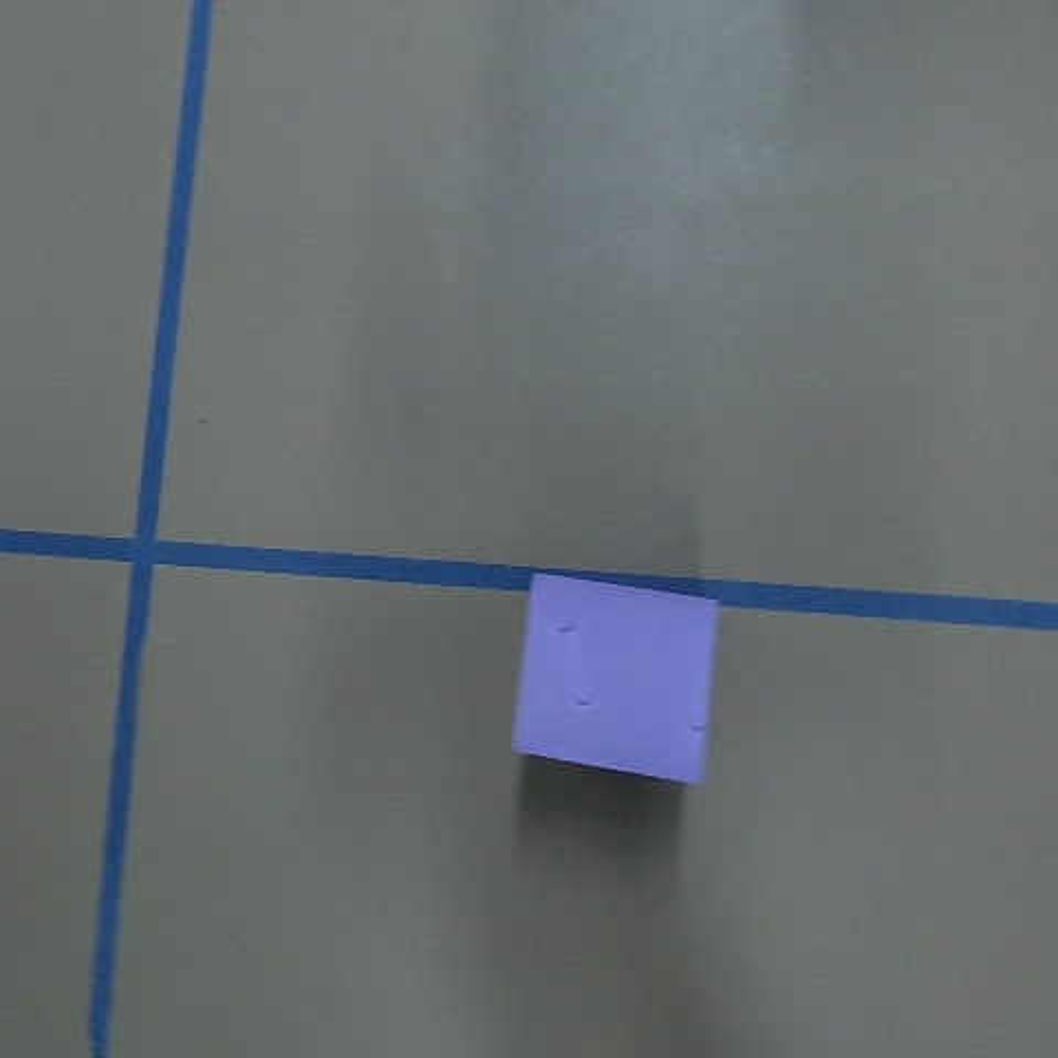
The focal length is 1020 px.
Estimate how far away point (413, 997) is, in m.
0.40
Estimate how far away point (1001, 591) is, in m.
0.37
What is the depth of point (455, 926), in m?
0.40
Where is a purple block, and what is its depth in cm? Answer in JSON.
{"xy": [620, 660], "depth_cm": 33.6}
